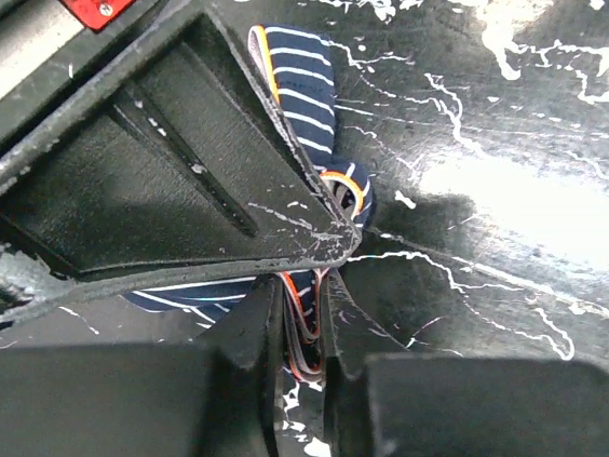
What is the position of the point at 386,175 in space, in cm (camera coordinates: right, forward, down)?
(2.9, 15.1, -1.9)

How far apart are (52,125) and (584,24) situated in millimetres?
154

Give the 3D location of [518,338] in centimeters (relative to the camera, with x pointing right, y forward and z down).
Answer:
(7.2, 13.9, 3.7)

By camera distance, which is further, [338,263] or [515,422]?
[338,263]

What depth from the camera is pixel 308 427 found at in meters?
0.160

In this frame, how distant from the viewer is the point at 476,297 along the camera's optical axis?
0.143m

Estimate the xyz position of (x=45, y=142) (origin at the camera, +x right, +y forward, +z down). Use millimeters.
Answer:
(-44, 72, -15)

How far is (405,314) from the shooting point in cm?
15.0

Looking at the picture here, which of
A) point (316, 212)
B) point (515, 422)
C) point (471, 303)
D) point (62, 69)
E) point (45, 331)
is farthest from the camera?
point (45, 331)

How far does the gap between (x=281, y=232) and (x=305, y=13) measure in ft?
0.311

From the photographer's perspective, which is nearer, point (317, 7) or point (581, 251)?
point (581, 251)

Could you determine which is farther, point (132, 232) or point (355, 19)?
point (355, 19)

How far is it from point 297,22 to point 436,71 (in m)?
0.056

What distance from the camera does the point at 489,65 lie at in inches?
5.53

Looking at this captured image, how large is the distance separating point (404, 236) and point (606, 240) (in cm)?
6.4

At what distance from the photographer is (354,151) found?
154 millimetres

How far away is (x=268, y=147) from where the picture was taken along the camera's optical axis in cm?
10.7

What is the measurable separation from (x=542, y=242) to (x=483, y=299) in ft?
0.089

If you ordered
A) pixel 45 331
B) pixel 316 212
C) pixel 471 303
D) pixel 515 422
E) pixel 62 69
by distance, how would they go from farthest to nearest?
1. pixel 45 331
2. pixel 471 303
3. pixel 316 212
4. pixel 62 69
5. pixel 515 422

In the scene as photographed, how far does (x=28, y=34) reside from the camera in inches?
2.75

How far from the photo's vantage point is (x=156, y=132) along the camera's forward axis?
0.295 ft

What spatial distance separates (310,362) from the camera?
13.7cm
